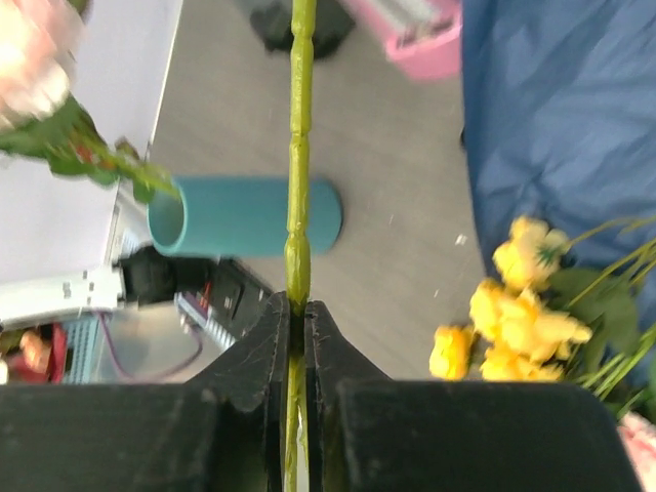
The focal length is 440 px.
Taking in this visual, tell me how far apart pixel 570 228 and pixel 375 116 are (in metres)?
0.24

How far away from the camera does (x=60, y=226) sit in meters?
0.83

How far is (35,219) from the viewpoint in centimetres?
79.1

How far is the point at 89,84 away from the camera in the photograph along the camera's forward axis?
0.74 metres

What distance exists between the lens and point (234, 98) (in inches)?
25.86

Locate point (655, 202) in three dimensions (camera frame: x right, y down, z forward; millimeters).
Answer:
(256, -34, 355)

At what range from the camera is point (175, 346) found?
2.558 ft

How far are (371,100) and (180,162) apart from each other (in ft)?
1.26

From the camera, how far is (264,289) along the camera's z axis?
64.6 cm

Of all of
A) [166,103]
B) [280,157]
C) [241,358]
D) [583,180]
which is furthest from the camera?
[166,103]

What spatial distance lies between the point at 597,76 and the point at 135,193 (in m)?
0.39

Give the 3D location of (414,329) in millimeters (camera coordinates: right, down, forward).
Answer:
(96, 93, 499)

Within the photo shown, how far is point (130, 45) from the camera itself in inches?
29.90

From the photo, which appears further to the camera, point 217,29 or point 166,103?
point 166,103

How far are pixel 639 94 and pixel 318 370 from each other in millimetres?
396

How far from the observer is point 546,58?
0.37m

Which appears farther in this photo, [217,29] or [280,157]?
[217,29]
